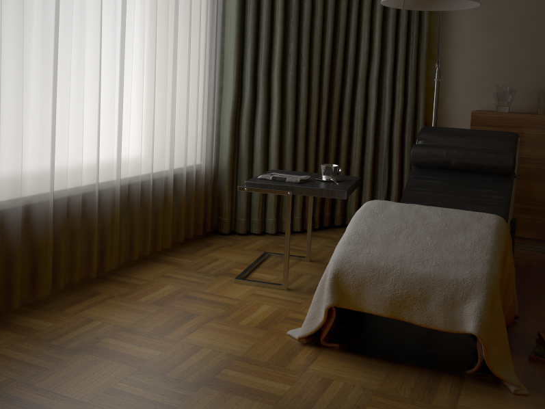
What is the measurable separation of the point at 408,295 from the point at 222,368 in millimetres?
710

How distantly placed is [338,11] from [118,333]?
103 inches

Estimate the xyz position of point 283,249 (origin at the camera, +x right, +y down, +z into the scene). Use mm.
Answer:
(68, 272, 3781)

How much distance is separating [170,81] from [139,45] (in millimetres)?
342

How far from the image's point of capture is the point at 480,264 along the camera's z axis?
2206mm

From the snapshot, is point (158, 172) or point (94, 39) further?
point (158, 172)

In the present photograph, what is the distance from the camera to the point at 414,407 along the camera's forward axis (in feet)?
6.60

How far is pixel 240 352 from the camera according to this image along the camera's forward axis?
235 cm

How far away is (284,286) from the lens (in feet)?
9.99

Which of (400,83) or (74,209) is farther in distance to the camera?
(400,83)

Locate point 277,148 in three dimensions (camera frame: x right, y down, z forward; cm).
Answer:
(3, -37, 397)

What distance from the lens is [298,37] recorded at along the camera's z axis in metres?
3.96

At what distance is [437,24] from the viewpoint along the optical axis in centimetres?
442

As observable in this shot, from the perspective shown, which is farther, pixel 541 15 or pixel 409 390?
pixel 541 15

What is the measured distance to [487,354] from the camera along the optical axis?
2.11 meters

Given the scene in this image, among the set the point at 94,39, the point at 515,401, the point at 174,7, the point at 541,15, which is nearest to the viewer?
the point at 515,401

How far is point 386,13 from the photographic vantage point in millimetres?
4156

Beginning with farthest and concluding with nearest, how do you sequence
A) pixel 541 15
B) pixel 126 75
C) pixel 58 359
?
1. pixel 541 15
2. pixel 126 75
3. pixel 58 359

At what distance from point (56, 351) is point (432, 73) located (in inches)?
132

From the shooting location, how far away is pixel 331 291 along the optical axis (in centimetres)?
230

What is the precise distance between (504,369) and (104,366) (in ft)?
4.56

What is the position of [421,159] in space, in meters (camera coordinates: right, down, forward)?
(0.86, -0.26, 3.45)

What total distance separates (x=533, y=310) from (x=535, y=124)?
1.46 meters
